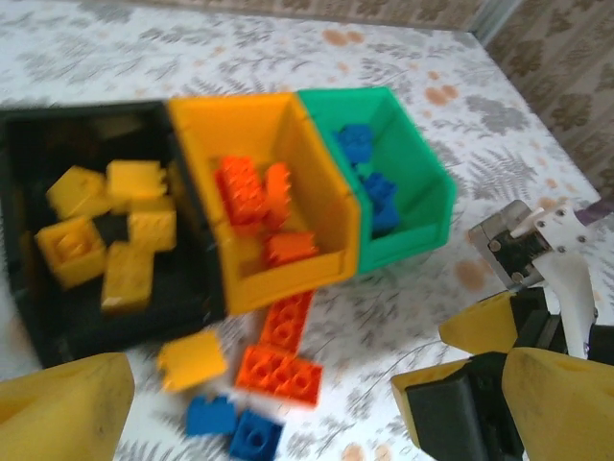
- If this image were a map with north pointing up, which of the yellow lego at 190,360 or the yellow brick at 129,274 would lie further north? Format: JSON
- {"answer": "the yellow brick"}
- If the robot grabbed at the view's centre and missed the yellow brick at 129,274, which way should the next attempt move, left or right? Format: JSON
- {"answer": "left"}
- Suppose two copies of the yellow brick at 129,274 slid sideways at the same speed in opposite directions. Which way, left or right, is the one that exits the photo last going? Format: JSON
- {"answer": "right"}
